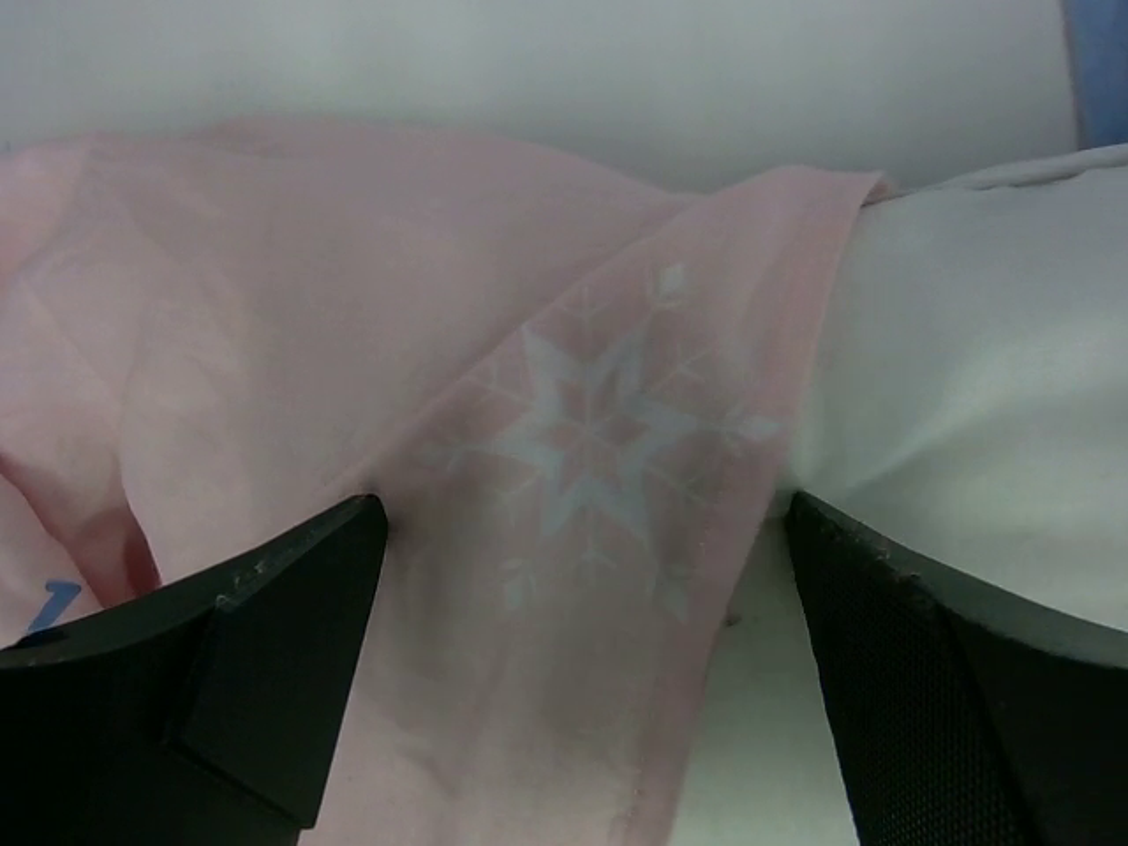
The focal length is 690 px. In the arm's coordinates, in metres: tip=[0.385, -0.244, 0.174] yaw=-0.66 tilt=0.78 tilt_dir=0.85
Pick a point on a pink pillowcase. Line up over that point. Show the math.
Pink pillowcase: pixel (582, 423)
Going straight down, the gripper lands at: (577, 512)
Offset right in the picture ≈ 0.001 m
Offset up in the picture ≈ 0.020 m
Picture right, in the arm's axes = (cos(yaw), sin(yaw)) = (cos(-0.66), sin(-0.66)) = (0.790, -0.613)
Picture up, in the arm's axes = (-sin(yaw), cos(yaw)) = (0.613, 0.790)
Move = offset right · picture right + offset up · picture up = 0.001 · (0.790, -0.613) + 0.020 · (0.613, 0.790) = (0.013, 0.015) m
Goal = tip + move = (0.385, -0.244) + (0.013, 0.015) = (0.398, -0.229) m
Distance to move = √(0.013² + 0.015²) = 0.01985 m
Lined up already (within 0.02 m)? 0.01985 < 0.02, so yes
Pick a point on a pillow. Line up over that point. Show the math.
Pillow: pixel (987, 353)
Going straight down, the gripper lands at: (577, 512)
Offset right in the picture ≈ 0.078 m
Offset up in the picture ≈ 0.034 m
Picture right, in the arm's axes = (cos(yaw), sin(yaw)) = (cos(-0.66), sin(-0.66)) = (0.790, -0.613)
Picture up, in the arm's axes = (-sin(yaw), cos(yaw)) = (0.613, 0.790)
Move = offset right · picture right + offset up · picture up = 0.078 · (0.790, -0.613) + 0.034 · (0.613, 0.790) = (0.082, -0.021) m
Goal = tip + move = (0.385, -0.244) + (0.082, -0.021) = (0.467, -0.265) m
Distance to move = √(0.082² + (-0.021)²) = 0.085 m
Lined up already (within 0.02 m)? 0.085 ≥ 0.02, so no
